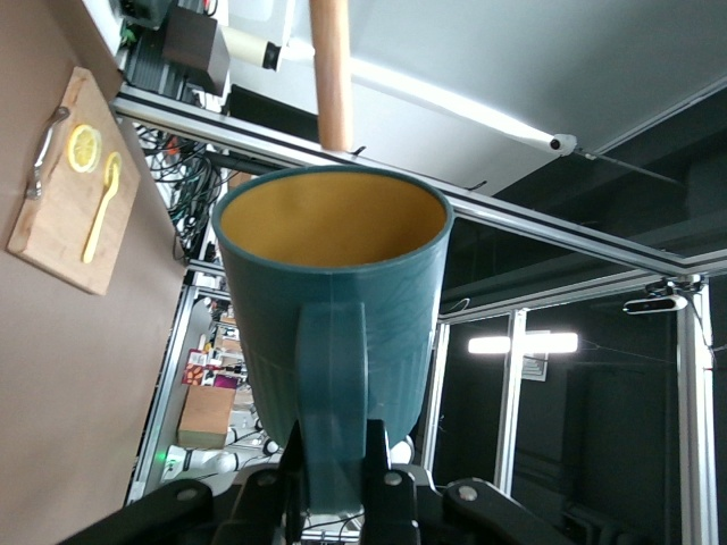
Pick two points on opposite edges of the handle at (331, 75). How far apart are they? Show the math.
Physical size ≈ 1.9 cm
Edge pixels: (316, 76), (350, 74)
Apparent size = √((350 - 316)² + (76 - 74)²) = 34 px
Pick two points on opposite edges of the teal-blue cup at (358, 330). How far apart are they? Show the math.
Physical size ≈ 6.4 cm
Edge pixels: (245, 357), (435, 313)
Apparent size = √((435 - 245)² + (357 - 313)²) = 195 px
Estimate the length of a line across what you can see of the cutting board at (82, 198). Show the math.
Physical size ≈ 24.3 cm
Edge pixels: (55, 275), (113, 116)
Apparent size = √((113 - 55)² + (275 - 116)²) = 169 px
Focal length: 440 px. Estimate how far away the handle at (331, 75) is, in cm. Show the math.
Depth = focal length · physical size / apparent size = 440 · 1.9 / 34 = 24.6 cm
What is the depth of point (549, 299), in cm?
138.9
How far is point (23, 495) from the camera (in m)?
0.681
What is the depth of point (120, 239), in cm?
80.7
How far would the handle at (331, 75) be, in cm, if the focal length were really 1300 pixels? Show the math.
Depth = focal length · physical size / apparent size = 1300 · 1.9 / 34 = 72.6 cm
